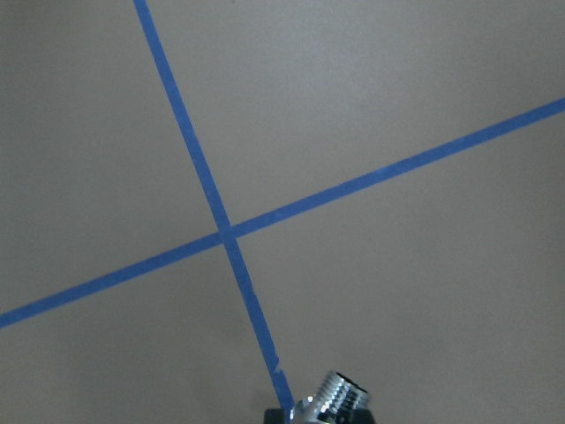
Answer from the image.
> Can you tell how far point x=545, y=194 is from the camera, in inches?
Estimated at 11.9 in.
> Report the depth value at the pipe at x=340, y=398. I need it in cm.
About 16.5 cm.
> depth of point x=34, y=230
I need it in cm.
Estimated at 31.5 cm.
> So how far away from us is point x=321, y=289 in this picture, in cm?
It's 29.8 cm away.
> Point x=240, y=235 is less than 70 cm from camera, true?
Yes.
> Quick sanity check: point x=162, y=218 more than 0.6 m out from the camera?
No.
